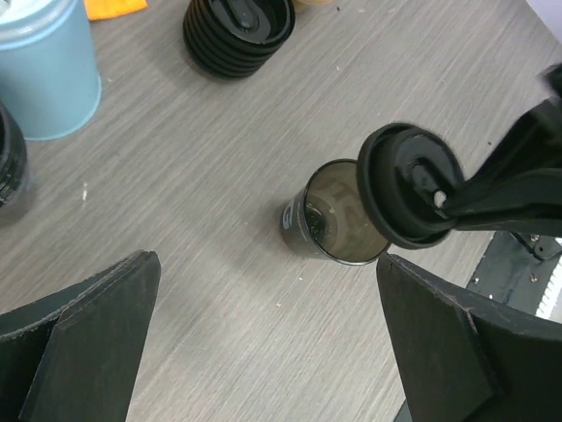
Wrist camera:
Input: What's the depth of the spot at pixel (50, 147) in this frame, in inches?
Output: It's roughly 12.8 in from the lens.
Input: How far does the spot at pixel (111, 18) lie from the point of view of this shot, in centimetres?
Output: Approximately 36.5 cm.
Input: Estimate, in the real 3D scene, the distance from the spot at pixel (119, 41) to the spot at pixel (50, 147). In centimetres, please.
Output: 12.4 cm
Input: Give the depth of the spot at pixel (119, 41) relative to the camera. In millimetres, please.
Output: The spot at pixel (119, 41) sits about 364 mm away.
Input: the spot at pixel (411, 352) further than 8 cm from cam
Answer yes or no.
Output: Yes.
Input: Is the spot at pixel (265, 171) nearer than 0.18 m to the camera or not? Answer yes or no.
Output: No.
